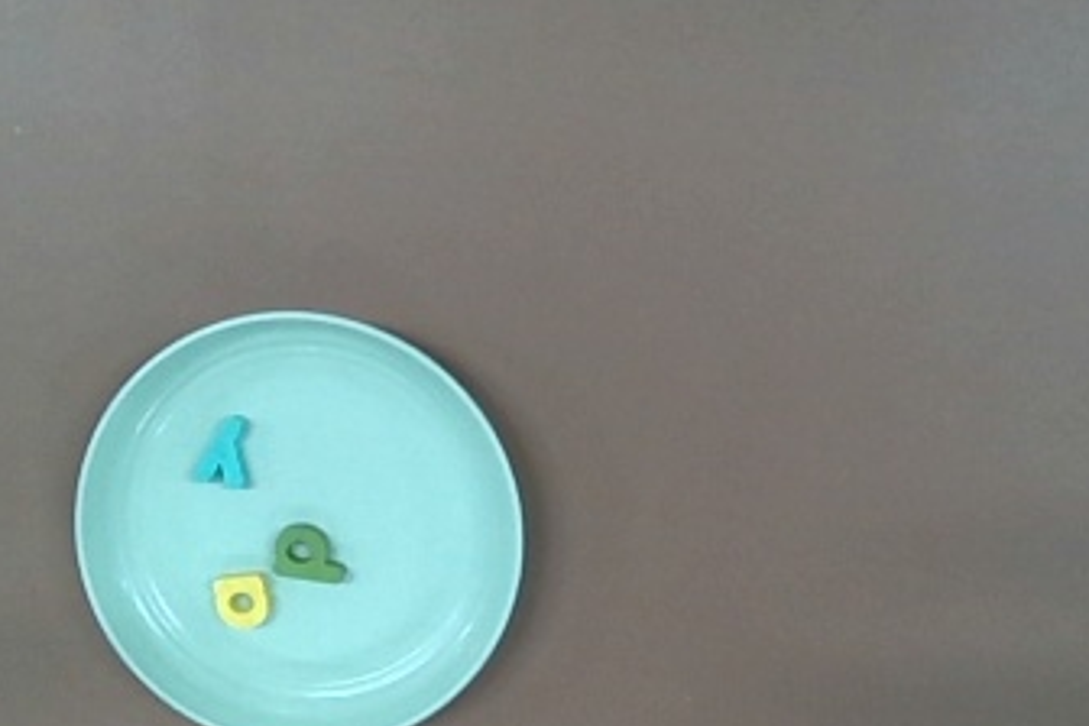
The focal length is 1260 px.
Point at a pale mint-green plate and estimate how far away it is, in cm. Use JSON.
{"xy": [364, 445], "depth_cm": 56.2}
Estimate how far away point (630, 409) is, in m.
0.555
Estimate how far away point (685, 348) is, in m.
0.549
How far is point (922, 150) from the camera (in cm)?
52.6
